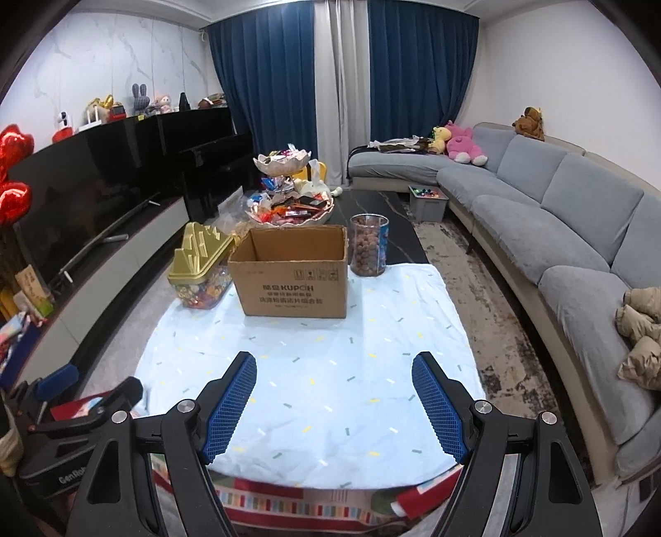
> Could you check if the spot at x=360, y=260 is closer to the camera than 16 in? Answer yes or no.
No
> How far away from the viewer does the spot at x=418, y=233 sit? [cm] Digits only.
169.3
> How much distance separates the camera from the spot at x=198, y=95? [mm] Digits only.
1959
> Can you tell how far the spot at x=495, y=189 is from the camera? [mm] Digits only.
1306
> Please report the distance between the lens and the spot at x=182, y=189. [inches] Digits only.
63.7
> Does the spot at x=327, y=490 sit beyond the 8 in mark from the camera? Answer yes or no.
Yes
